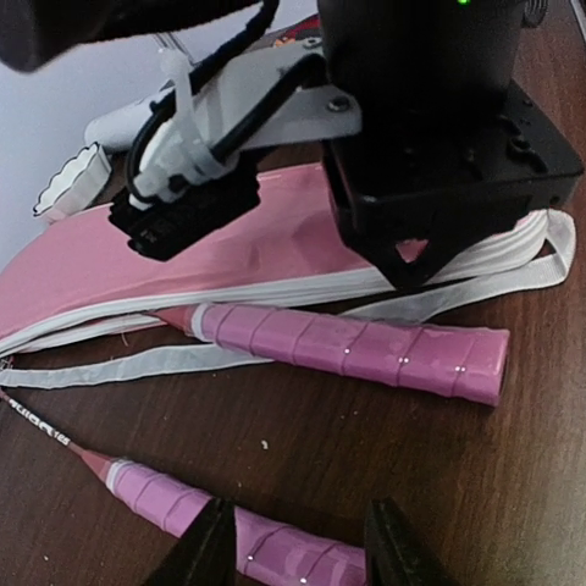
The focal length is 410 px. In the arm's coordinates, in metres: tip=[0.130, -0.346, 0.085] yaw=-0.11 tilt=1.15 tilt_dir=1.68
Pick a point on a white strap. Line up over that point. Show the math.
White strap: at (128, 364)
Going straight down, the gripper lands at: (380, 540)
Gap right in the image ~ -0.168 m
Gap up in the image ~ 0.120 m
Image right, in the arm's axes = (cos(yaw), sin(yaw)) = (cos(-0.11), sin(-0.11)) = (0.994, -0.110)
Image up, in the arm's axes = (-sin(yaw), cos(yaw)) = (0.110, 0.994)
Move = gap right * image right + gap up * image up = -0.168 * (0.994, -0.110) + 0.120 * (0.110, 0.994) = (-0.154, 0.138) m
Goal = tip + move = (0.130, -0.346) + (-0.154, 0.138) = (-0.024, -0.208) m
Distance to move = sqrt((-0.154)**2 + 0.138**2) = 0.207 m
Already lined up (within 0.02 m)? 0.207 >= 0.02, so no
